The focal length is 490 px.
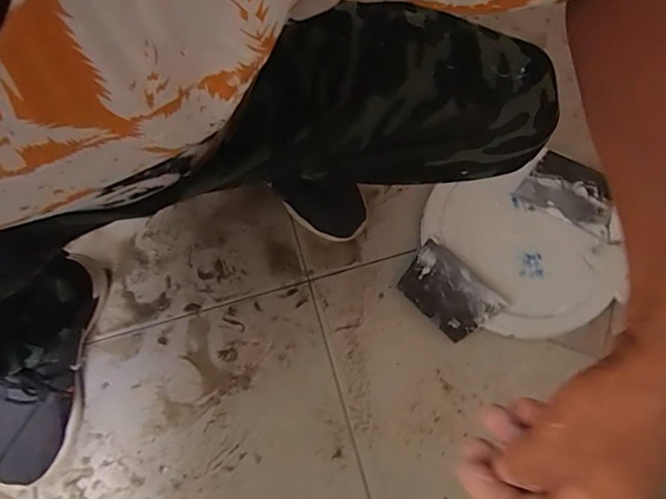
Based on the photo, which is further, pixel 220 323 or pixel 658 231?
pixel 220 323

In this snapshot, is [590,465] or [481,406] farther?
[481,406]

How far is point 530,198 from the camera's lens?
758mm

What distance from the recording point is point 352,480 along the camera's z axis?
25.76 inches

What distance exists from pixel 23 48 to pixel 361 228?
600 mm

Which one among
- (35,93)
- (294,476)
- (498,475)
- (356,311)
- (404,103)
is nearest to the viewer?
(35,93)

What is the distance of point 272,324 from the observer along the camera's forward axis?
2.399ft

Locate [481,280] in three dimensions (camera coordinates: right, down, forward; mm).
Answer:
(217, 45, 702)

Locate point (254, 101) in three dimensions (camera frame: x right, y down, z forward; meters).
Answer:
(-0.075, -0.143, 0.482)

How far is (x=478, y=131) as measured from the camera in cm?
40.6

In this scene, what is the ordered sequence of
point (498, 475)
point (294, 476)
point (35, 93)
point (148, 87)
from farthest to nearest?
point (294, 476) > point (498, 475) > point (148, 87) > point (35, 93)

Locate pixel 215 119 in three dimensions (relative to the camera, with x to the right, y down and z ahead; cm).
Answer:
(-7.0, -7.8, 30.1)

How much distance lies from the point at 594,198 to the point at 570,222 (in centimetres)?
5.7

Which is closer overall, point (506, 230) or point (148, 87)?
point (148, 87)

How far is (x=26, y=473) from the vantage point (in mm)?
639

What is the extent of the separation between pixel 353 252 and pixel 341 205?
7.6 cm

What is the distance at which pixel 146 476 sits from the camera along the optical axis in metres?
0.67

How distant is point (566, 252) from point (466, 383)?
254 millimetres

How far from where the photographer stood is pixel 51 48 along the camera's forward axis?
7.12 inches

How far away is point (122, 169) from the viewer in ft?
1.05

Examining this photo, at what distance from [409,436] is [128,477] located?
1.238 ft

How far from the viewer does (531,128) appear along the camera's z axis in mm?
401

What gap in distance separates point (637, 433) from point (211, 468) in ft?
1.96
